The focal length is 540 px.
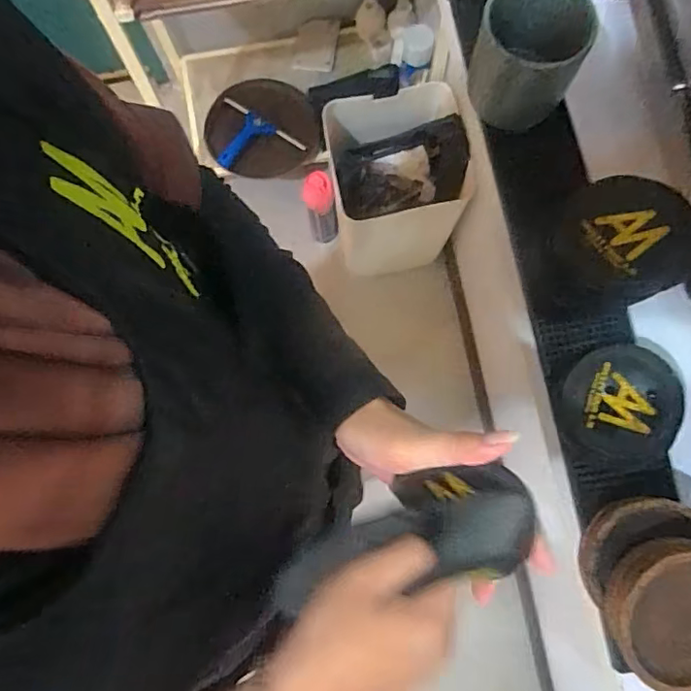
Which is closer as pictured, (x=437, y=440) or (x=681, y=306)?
(x=437, y=440)

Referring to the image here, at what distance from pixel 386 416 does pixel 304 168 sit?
3.667 feet

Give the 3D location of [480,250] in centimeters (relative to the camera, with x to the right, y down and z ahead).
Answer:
(30.9, -21.6, 123.4)

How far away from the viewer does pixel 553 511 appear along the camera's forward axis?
103.4 centimetres

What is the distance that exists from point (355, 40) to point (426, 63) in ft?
0.824

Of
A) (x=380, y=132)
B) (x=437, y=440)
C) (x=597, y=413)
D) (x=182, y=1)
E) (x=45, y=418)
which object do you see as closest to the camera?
(x=45, y=418)

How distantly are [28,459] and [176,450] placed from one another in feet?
0.654

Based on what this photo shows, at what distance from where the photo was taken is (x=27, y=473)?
16.2cm

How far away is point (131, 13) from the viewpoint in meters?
0.857

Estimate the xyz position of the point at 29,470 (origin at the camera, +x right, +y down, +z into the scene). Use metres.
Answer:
(-0.095, 0.037, 0.163)

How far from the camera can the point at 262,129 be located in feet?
4.150

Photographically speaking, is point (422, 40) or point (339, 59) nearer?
point (422, 40)

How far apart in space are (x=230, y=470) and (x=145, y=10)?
80.2 cm

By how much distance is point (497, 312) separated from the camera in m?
1.230

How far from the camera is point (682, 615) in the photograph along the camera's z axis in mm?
370

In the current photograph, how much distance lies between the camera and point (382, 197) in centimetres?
118.0

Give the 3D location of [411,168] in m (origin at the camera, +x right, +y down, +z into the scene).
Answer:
(0.142, -0.383, 1.172)

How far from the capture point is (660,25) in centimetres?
47.6

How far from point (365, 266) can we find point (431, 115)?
17.06 inches

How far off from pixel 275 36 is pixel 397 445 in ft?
4.460

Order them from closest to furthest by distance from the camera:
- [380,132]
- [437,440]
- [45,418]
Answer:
[45,418], [437,440], [380,132]

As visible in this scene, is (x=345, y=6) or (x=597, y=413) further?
(x=345, y=6)

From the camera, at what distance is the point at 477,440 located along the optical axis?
0.917ft
